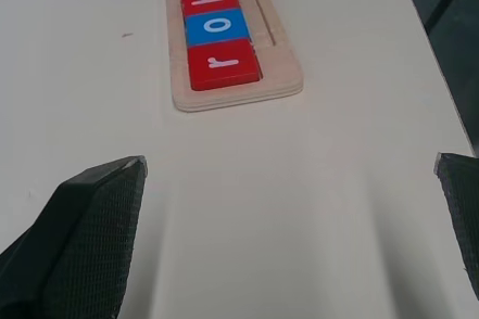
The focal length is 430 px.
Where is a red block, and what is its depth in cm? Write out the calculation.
Pixel: (218, 65)
Endpoints: (189, 69), (257, 59)
Size in pixels = sqrt((257 - 189)^2 + (69 - 59)^2) = 69 px
Actual size ≈ 3.4 cm
Depth = focal length * actual size / size in pixels = 430 * 3.4 / 69 = 21.2 cm
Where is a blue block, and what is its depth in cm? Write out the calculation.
Pixel: (211, 27)
Endpoints: (186, 31), (245, 22)
Size in pixels = sqrt((245 - 186)^2 + (31 - 22)^2) = 60 px
Actual size ≈ 3.3 cm
Depth = focal length * actual size / size in pixels = 430 * 3.3 / 60 = 23.6 cm
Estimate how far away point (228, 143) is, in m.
0.18
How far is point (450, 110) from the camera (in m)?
0.19
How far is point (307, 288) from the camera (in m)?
0.14
